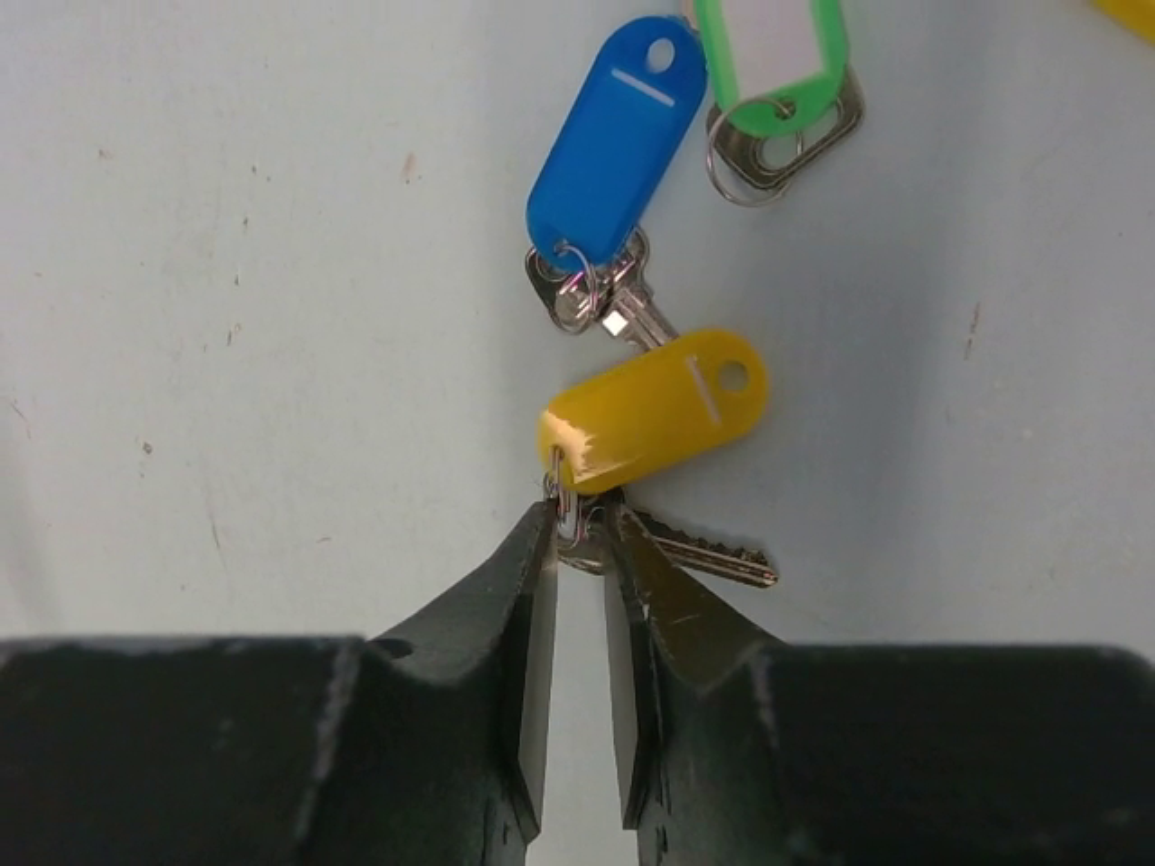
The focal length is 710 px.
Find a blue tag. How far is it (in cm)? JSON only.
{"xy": [636, 107], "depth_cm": 13.1}
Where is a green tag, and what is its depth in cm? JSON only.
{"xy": [771, 49], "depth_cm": 12.0}
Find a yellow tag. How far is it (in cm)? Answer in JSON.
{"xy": [692, 396], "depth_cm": 13.6}
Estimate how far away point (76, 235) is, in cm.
21.2
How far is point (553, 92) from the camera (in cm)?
14.2
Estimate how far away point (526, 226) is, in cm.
15.1
